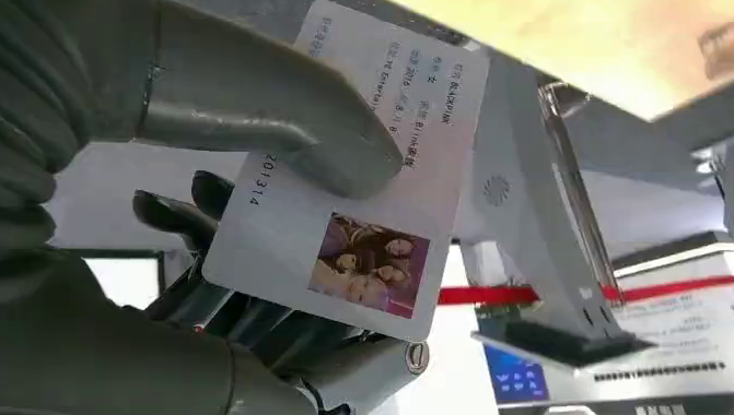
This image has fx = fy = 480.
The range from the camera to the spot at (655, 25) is 0.34 m.
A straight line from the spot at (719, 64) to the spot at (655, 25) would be 0.11 m long.
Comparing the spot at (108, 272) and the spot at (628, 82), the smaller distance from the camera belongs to the spot at (628, 82).
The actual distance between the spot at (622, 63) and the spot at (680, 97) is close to 0.11 m.
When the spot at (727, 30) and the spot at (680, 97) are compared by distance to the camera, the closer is the spot at (727, 30).
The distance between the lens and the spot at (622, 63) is 0.38 m.
